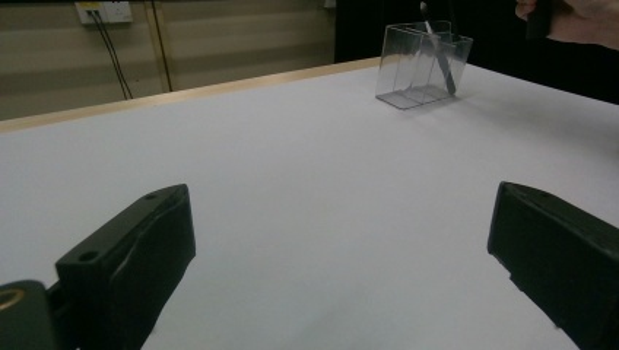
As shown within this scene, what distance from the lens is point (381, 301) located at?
19.8 cm

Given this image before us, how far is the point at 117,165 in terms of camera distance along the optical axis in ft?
0.98

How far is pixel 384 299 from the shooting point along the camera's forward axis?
0.20 meters

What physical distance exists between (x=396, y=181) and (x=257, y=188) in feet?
0.43

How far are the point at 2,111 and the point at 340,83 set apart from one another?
4.207 feet

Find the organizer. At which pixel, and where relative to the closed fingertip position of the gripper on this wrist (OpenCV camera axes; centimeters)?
(422,66), offset (13.8, -15.1, 30.1)

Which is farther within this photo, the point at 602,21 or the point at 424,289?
the point at 602,21

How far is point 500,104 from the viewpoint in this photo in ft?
1.56

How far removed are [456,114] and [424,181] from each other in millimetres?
188

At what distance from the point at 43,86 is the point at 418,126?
1.36m

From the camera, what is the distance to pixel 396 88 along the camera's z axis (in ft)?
1.44

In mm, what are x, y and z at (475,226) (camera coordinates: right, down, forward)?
(134, 42, 257)

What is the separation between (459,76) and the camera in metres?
0.47

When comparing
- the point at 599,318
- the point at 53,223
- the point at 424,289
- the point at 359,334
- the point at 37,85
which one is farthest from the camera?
the point at 37,85

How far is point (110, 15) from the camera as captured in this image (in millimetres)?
1165

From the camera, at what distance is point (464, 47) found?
1.457 feet

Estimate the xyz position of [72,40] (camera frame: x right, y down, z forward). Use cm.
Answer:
(-85.7, -48.9, 113.4)

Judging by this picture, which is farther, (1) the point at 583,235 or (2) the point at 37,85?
(2) the point at 37,85
